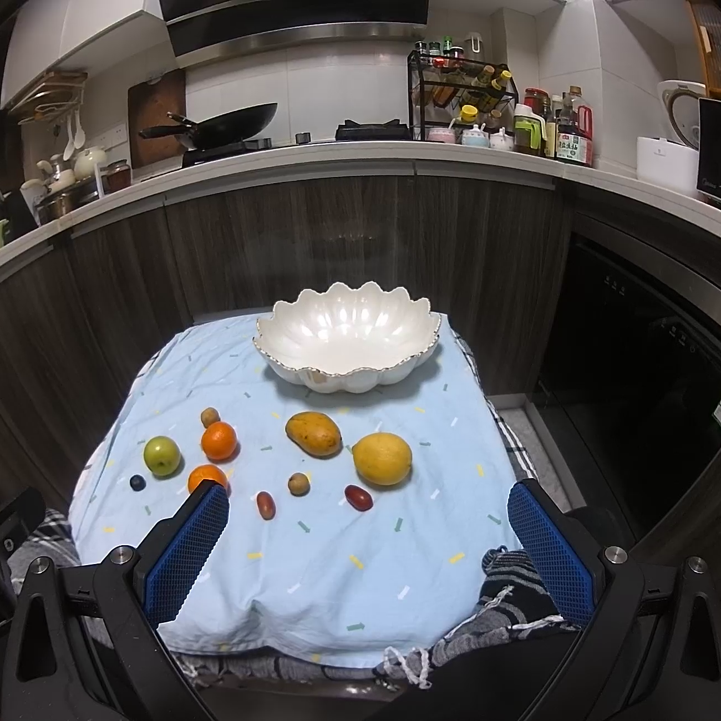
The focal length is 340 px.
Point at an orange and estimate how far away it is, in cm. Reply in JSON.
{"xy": [219, 439], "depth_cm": 37.1}
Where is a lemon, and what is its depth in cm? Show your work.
Position in the image: (382, 456)
Edges: (354, 459), (411, 459)
Size in the image = 411 - 354 = 57 px
Physical size ≈ 5.8 cm
Distance = focal length × physical size / size in the image = 340 × 5.8 / 57 = 34.6 cm
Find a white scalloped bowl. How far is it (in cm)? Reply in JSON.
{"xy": [339, 339], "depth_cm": 59.2}
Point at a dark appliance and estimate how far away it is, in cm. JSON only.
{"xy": [654, 364], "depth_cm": 47.8}
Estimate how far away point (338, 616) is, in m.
0.238
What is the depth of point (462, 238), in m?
0.738
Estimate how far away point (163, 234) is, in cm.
67.4
